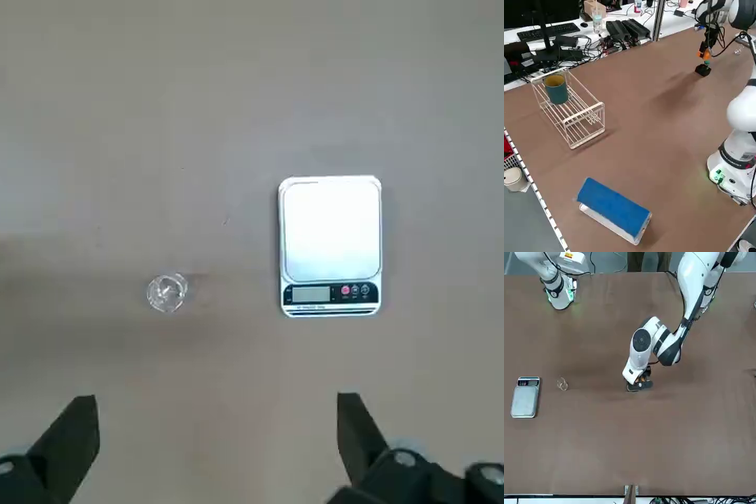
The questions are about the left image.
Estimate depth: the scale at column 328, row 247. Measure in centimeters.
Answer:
About 57.6 cm.
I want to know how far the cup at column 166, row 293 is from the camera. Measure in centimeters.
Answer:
About 61.4 cm.
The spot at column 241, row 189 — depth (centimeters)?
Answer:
About 60.1 cm.
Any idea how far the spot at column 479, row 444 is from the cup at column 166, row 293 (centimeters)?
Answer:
About 54.1 cm.
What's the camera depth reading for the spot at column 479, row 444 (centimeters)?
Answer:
About 63.6 cm.
